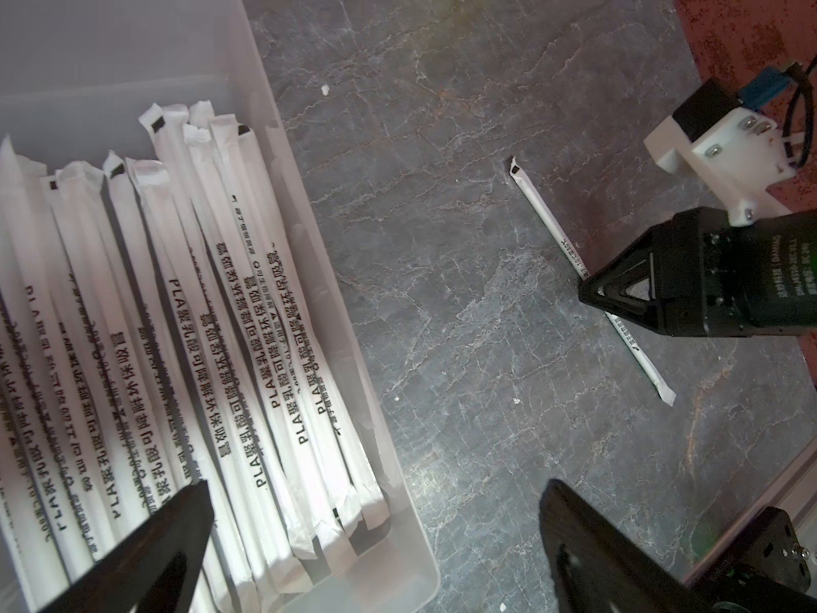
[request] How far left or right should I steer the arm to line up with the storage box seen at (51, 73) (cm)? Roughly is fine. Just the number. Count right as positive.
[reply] -16
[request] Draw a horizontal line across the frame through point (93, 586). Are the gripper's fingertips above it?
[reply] yes
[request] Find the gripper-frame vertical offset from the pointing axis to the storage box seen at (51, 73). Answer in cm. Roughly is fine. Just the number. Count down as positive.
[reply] -11
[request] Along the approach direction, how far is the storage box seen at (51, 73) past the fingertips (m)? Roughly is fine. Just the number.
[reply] 0.14
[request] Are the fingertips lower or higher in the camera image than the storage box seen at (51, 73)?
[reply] lower
